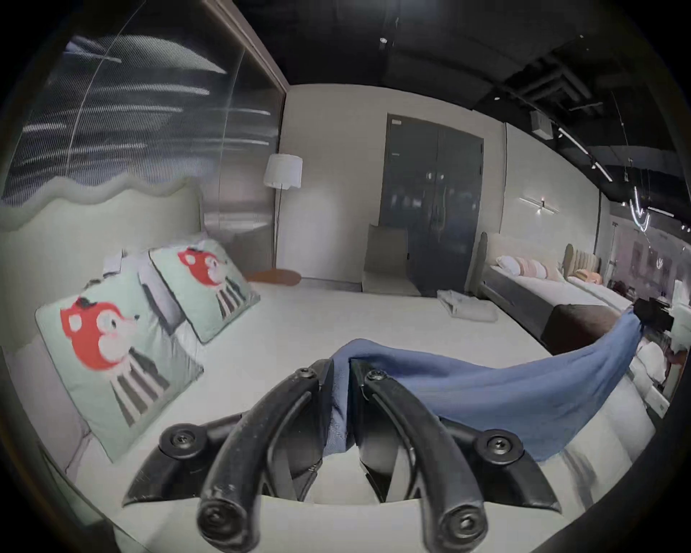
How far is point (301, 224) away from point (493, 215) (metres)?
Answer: Roughly 2.76 m.
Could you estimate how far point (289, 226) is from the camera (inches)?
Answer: Roughly 100 in.
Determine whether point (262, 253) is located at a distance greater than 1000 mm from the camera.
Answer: Yes.
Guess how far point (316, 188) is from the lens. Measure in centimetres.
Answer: Roughly 242 cm.
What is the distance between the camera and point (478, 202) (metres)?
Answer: Roughly 2.41 m.
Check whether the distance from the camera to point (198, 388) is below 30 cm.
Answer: No.
